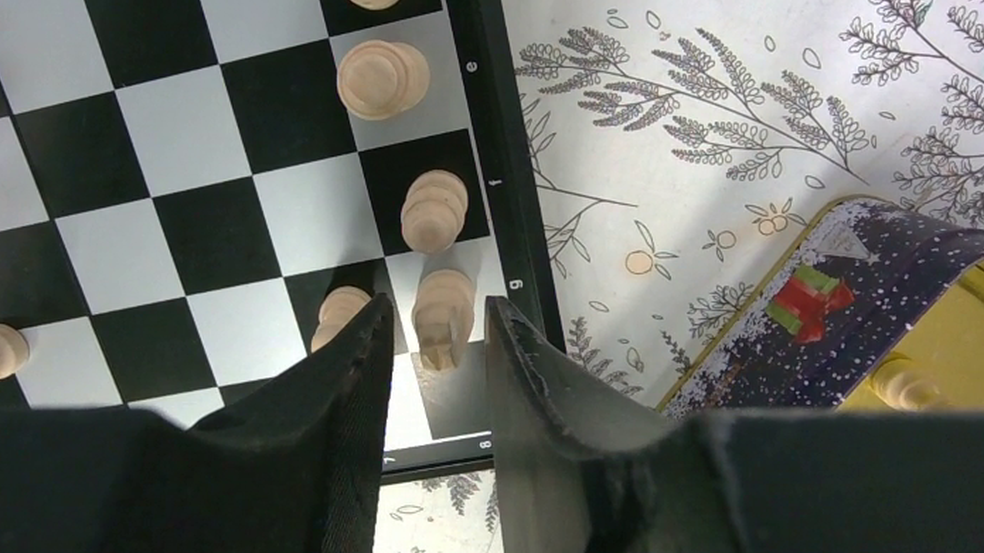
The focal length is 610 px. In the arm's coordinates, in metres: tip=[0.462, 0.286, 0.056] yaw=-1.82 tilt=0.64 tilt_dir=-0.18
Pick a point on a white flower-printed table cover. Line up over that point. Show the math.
White flower-printed table cover: pixel (773, 33)
Going straight down, the gripper lands at: (443, 284)
Gap right in the image ≈ 0.094 m
Gap up in the image ≈ 0.066 m
Image right, in the arm's axes = (cos(yaw), sin(yaw)) = (cos(-1.82), sin(-1.82)) = (-0.247, -0.969)
Image up, in the arm's axes = (-sin(yaw), cos(yaw)) = (0.969, -0.247)
Move = gap right × image right + gap up × image up = 0.094 × (-0.247, -0.969) + 0.066 × (0.969, -0.247) = (0.041, -0.107) m
Goal = tip + move = (0.462, 0.286) + (0.041, -0.107) = (0.503, 0.179) m
Length of the move = √(0.041² + (-0.107)²) = 0.115 m
Lined up before the move (within 0.02 m)? 0.115 ≥ 0.02, so no
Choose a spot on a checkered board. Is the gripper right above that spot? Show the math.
Checkered board: pixel (152, 142)
Going straight down, the gripper lands at: (443, 284)
Gap right in the image ≈ -0.085 m
Gap up in the image ≈ 0.036 m
Image right, in the arm's axes = (cos(yaw), sin(yaw)) = (cos(-1.82), sin(-1.82)) = (-0.247, -0.969)
Image up, in the arm's axes = (-sin(yaw), cos(yaw)) = (0.969, -0.247)
Move = gap right × image right + gap up × image up = -0.085 × (-0.247, -0.969) + 0.036 × (0.969, -0.247) = (0.056, 0.073) m
Goal = tip + move = (0.462, 0.286) + (0.056, 0.073) = (0.518, 0.359) m
Length of the move = √(0.056² + 0.073²) = 0.092 m
Lined up (within 0.02 m)? 0.092 ≥ 0.02, so no
